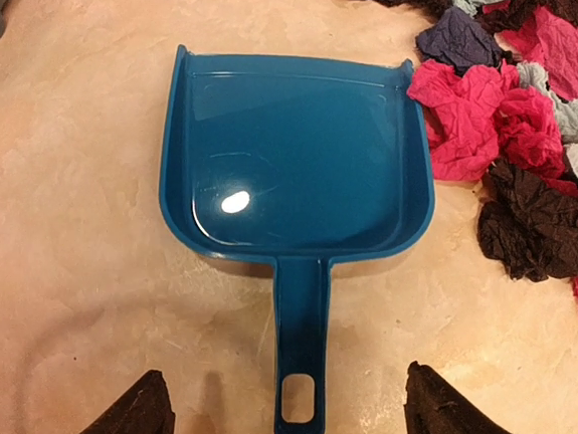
> How far from the camera would you say the point at column 17, row 291 is?
141 mm
> So how far away from us is the point at column 141, row 350 in this picture?
140 mm
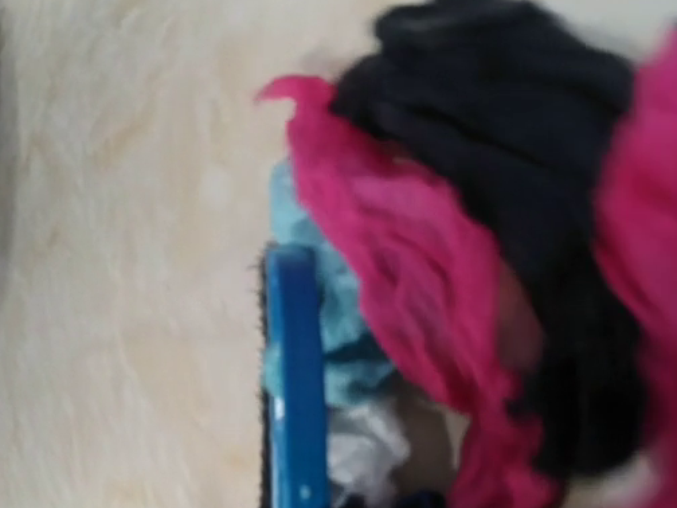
> How far from the camera would you say the point at column 157, row 136 is?
235 mm
> So how far away from us is the point at column 387, row 140 in this picture?
141 mm
